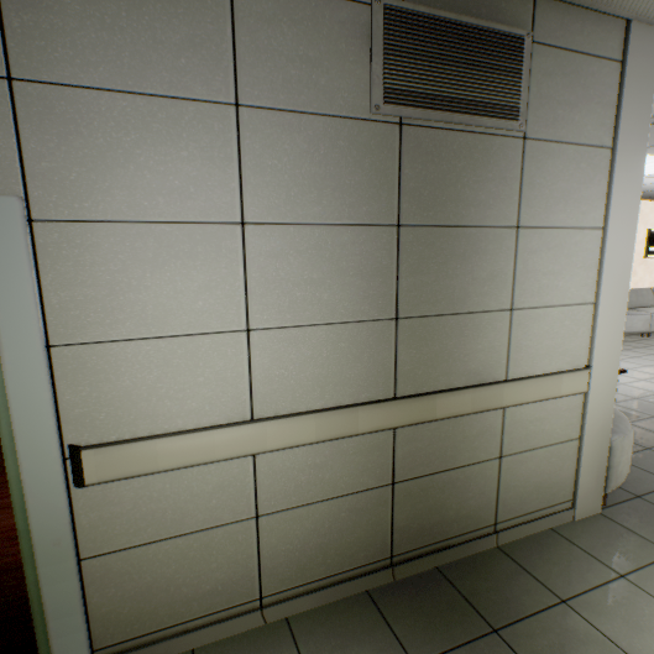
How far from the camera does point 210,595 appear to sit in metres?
1.97

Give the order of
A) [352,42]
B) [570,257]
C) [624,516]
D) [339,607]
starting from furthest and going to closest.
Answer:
[624,516], [570,257], [339,607], [352,42]

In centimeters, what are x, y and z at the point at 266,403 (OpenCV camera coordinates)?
(-30, 38, 194)

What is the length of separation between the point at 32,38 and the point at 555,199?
2682 millimetres

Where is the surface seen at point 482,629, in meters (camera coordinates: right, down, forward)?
(0.82, 1.61, 2.09)

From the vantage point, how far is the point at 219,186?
1719mm

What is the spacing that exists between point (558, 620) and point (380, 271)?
2.11 metres

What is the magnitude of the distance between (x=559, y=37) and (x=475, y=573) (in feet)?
10.4

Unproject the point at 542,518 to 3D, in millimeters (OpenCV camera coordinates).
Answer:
(1530, 1373, 2861)

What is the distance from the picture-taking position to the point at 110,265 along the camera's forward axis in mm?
1593

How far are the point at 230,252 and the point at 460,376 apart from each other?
4.99ft

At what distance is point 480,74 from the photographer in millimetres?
2128

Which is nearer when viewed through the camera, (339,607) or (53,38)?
(53,38)

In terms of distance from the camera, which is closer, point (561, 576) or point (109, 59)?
point (109, 59)

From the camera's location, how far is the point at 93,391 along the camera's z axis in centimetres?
163

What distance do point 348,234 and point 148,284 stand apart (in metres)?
0.96

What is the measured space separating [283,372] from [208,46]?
1.44 m

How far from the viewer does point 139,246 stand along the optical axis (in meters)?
1.63

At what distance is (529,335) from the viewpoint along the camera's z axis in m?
2.57

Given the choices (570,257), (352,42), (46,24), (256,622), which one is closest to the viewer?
(46,24)

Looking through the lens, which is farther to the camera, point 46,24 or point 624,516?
point 624,516

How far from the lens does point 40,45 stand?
141cm

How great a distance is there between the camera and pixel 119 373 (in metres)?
1.66
